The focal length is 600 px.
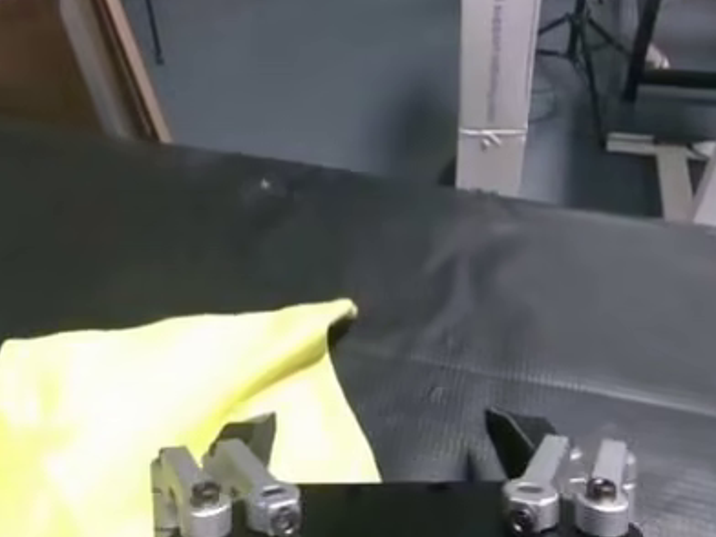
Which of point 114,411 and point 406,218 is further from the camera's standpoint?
point 406,218

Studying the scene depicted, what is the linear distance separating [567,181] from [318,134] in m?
0.79

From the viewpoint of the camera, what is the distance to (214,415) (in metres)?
0.26

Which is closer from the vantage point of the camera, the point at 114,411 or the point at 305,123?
the point at 114,411

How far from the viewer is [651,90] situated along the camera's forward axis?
6.353 ft

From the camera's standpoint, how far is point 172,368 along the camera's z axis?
26.4 cm

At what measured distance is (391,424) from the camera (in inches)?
9.66

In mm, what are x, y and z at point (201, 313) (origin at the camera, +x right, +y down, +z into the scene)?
(-78, 22, 299)

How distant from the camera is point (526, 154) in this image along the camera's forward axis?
5.667 ft

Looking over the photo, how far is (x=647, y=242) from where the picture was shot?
312 millimetres

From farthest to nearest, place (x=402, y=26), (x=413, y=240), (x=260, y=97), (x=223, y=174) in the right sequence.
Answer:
(x=402, y=26)
(x=260, y=97)
(x=223, y=174)
(x=413, y=240)

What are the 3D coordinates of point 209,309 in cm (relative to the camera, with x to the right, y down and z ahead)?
(-7.5, 2.1, 30.1)

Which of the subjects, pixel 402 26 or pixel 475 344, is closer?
pixel 475 344

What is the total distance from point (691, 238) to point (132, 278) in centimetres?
29.5

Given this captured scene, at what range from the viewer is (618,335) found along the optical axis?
27.0cm

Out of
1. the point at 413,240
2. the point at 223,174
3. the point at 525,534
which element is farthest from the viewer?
the point at 223,174

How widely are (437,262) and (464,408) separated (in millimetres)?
89

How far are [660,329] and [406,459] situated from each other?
0.433 ft

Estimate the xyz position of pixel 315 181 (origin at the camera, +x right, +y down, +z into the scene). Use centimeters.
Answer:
(-2.7, -5.3, 37.4)

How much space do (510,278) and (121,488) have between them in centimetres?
19.9

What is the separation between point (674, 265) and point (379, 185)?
0.17 metres

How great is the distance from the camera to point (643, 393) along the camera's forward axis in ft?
0.81

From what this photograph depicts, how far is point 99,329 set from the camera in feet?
0.97
